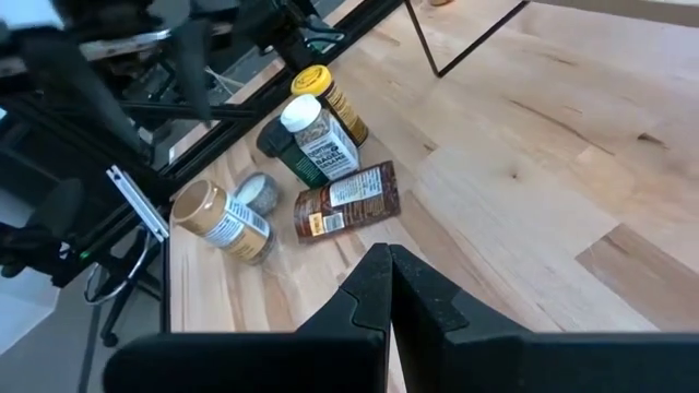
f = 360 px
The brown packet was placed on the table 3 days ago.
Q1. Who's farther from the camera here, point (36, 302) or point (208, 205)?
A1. Point (36, 302).

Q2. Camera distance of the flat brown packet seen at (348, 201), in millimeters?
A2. ~402 mm.

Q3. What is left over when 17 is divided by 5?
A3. 2

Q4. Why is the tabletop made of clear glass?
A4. The tabletop isn't glass; it has a light wood-grain surface.

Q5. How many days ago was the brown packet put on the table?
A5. 3 days ago

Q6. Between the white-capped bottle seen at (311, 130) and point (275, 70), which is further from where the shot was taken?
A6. Point (275, 70).

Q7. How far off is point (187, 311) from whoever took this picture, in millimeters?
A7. ~454 mm.

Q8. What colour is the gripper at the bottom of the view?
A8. Black

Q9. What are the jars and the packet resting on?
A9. A wooden tabletop

